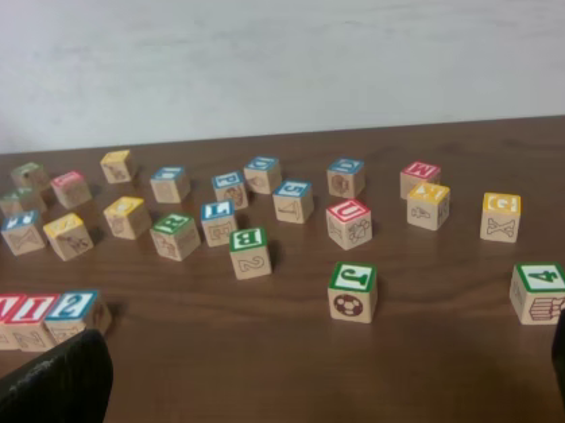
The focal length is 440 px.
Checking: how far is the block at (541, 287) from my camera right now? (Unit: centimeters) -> 28.8 cm.
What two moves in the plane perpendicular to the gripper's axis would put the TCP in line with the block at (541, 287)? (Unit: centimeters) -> Right by 14.6 cm / down by 10.1 cm.
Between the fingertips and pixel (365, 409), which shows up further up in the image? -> The fingertips.
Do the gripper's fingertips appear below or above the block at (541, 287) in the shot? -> Below.
